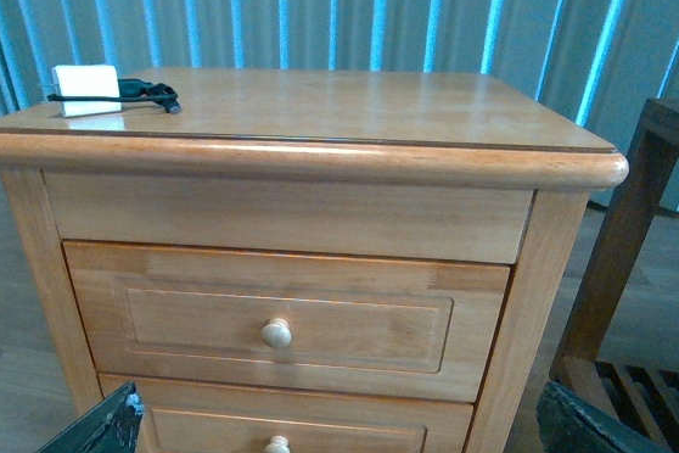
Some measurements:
1. What is the lateral distance, with direction, from the gripper tips to the round pale knob @ (275, 334)? Answer in metres. Answer in JSON. Use signs: + is right.
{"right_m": -0.021}
2. Give the along-axis distance from the fingertip plane to the round pale knob @ (275, 334). Answer in metres. Answer in JSON.
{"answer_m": 0.258}
